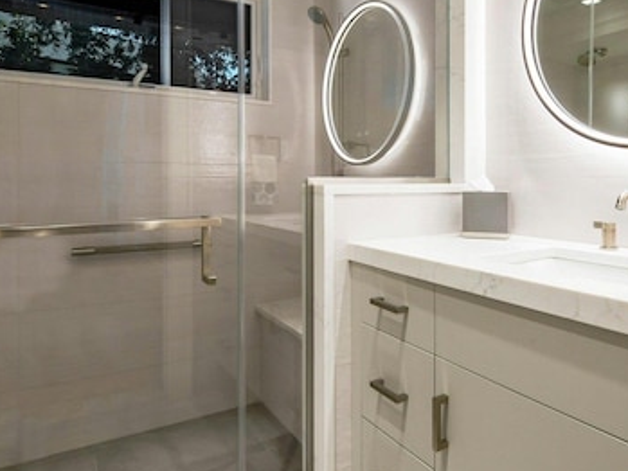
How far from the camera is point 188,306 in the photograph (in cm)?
163

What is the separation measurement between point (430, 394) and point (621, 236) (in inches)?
27.1

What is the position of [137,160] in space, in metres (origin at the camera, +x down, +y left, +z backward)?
(-0.25, 0.55, -1.56)

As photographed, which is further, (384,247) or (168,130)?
(168,130)

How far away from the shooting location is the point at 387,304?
1.21m

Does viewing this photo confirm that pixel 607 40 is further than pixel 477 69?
No

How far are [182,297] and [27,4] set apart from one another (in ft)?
3.27

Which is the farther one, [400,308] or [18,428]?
[18,428]

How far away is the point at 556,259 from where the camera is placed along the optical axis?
1282 mm

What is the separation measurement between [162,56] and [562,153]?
131cm

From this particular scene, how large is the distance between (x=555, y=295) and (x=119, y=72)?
142cm

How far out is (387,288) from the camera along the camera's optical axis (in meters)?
1.23

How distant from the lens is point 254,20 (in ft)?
4.93

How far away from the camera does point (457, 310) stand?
1.00 meters

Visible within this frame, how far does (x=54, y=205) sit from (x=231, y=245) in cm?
53

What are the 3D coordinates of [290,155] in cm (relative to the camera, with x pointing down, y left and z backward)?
(-26, 7, -151)

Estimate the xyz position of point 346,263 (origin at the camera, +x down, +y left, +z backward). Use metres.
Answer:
(0.07, -0.10, -1.39)

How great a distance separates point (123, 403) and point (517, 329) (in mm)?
1303

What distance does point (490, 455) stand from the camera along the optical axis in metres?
0.96

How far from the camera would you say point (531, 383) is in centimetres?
85

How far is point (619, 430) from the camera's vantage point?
0.71 meters
